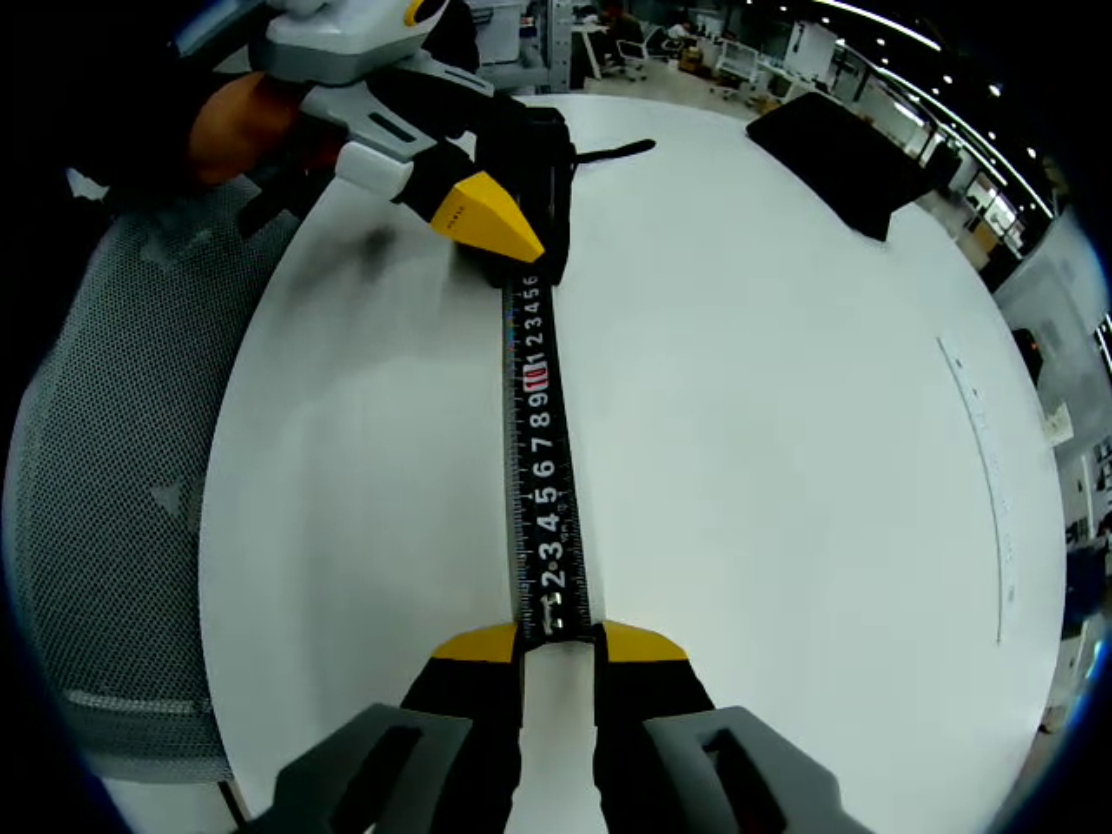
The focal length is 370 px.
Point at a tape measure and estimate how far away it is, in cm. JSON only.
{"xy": [546, 542], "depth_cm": 11.8}
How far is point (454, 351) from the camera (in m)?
0.167
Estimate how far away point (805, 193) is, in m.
0.243
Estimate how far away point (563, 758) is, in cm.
10.7
